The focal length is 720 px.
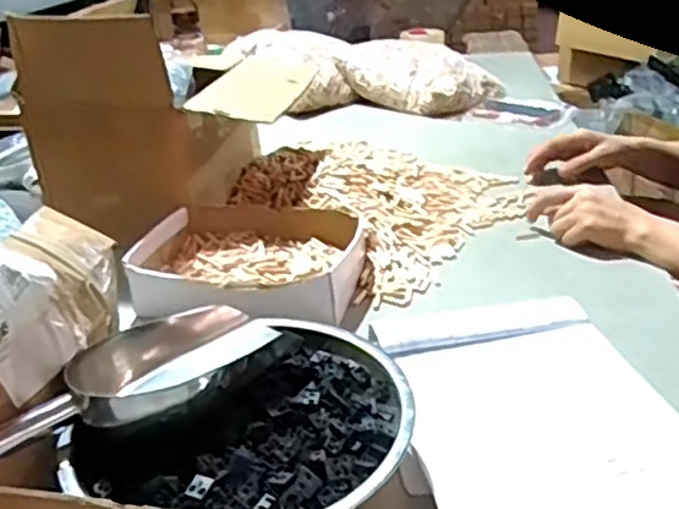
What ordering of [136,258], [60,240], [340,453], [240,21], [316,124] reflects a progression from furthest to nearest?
[240,21] → [316,124] → [136,258] → [60,240] → [340,453]

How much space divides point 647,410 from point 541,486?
0.424 ft

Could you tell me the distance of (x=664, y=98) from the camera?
1.406 metres

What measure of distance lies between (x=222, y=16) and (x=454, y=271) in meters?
1.068

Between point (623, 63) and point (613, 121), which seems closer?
point (613, 121)

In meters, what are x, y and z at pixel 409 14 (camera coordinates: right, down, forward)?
(0.228, -0.784, 2.352)

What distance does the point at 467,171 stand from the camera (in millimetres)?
1087

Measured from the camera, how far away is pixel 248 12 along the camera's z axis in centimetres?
169.7

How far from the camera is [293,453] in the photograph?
1.564 ft

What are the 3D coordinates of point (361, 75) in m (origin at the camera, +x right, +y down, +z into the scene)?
(0.044, -0.359, 1.445)

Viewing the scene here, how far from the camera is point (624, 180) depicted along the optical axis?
150.4 centimetres

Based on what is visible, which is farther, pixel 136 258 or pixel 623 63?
pixel 623 63

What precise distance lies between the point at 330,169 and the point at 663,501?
1.955 feet

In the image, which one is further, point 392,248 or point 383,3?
point 383,3

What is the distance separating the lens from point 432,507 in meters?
0.521

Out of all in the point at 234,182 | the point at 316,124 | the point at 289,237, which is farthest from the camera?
the point at 316,124

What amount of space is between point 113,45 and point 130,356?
0.402 meters

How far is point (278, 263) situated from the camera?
81.2 centimetres

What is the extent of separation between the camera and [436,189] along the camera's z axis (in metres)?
1.017

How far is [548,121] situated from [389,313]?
68.5 cm

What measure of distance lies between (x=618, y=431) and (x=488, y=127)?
823 mm

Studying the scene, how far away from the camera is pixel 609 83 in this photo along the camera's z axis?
161.4 cm

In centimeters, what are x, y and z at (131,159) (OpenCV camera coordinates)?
(-25.0, -11.4, 86.7)
